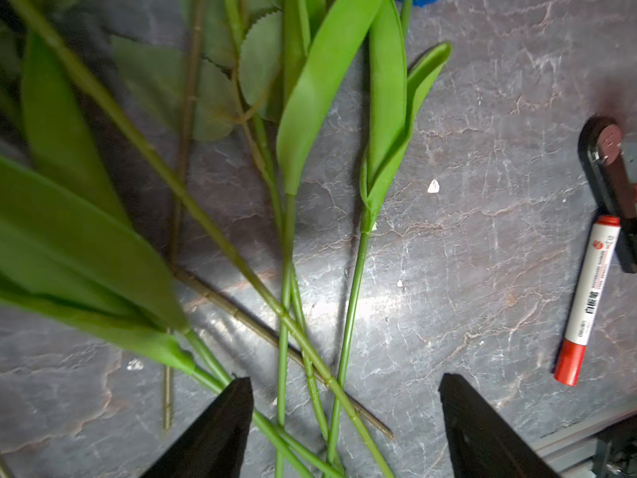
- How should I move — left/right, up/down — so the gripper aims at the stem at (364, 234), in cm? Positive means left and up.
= -1.0, +1.9
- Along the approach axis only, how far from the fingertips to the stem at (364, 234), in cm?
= 7.6
